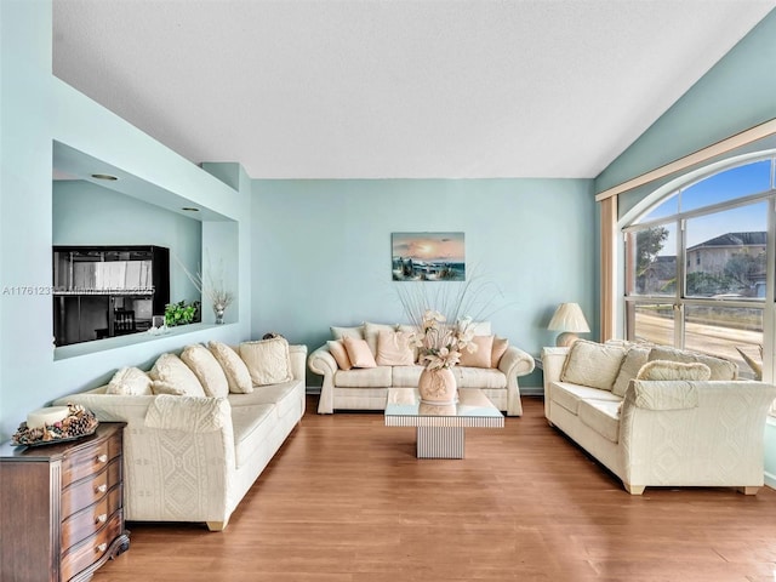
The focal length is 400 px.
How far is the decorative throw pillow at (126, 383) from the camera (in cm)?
250.2
